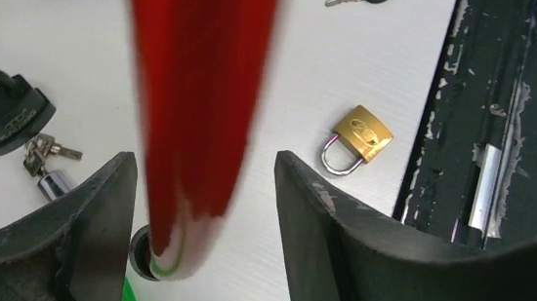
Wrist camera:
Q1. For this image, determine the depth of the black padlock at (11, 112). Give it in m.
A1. 0.291 metres, roughly.

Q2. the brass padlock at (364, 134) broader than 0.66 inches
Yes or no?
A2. yes

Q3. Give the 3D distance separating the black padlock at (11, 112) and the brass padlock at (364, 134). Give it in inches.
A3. Somewhere around 10.2 inches.

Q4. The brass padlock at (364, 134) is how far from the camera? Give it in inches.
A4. It's about 12.8 inches away.

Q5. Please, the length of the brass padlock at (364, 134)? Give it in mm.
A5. Around 57 millimetres, longest side.

